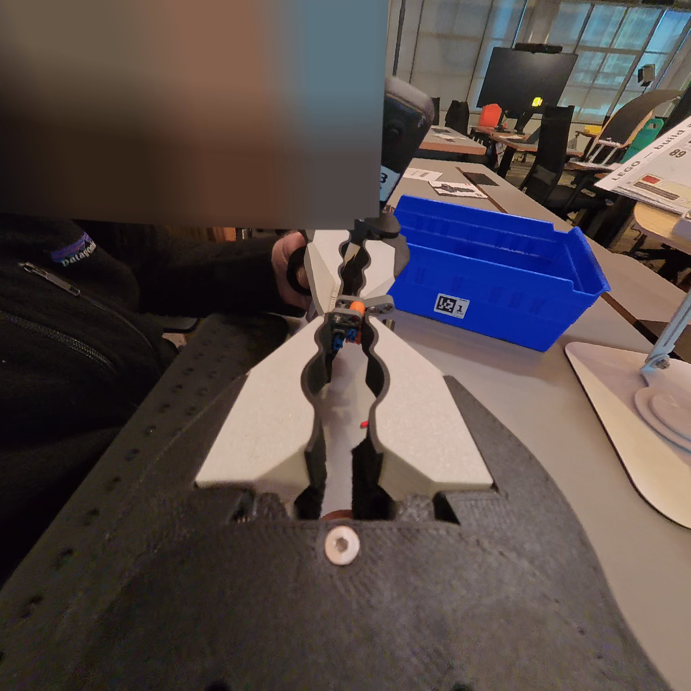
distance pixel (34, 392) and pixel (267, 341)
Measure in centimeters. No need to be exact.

distance from pixel (34, 392) to pixel (267, 341) is roughly 19 cm

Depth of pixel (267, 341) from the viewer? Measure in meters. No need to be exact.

Seen from the camera, pixel (267, 341) lies at a depth of 0.33 m.

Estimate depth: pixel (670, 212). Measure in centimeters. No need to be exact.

From the lens, pixel (670, 212) is about 28 cm away.

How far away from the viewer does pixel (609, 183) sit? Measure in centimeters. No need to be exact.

In camera coordinates, pixel (609, 183) has a depth of 34 cm.

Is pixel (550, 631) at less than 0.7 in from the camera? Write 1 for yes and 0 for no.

0

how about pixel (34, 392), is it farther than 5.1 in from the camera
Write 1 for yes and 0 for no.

1

